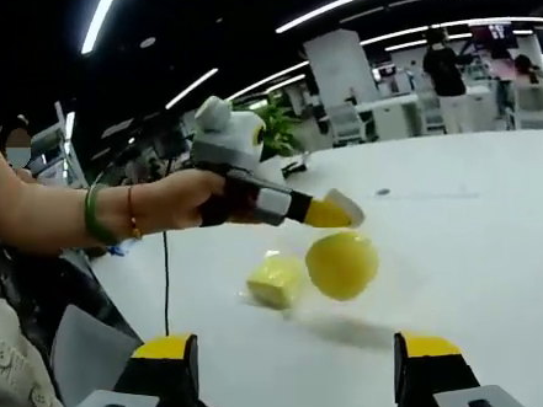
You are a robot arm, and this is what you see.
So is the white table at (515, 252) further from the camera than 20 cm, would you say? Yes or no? yes
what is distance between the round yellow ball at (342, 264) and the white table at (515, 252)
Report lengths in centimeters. 28.6 cm
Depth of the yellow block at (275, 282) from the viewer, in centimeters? 38.5 cm
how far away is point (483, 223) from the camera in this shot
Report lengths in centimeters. 35.1 cm
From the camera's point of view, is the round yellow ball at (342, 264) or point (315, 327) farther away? point (315, 327)
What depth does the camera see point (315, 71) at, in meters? 4.995 m
